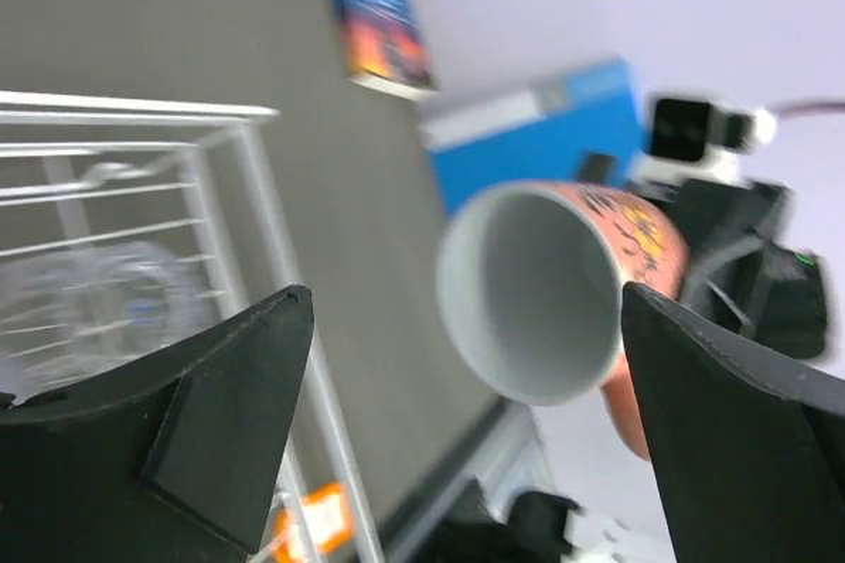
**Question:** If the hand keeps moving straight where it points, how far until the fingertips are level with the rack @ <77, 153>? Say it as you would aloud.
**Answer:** six inches

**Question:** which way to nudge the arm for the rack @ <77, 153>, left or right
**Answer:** left

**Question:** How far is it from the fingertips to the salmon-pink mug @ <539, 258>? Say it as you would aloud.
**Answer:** four inches

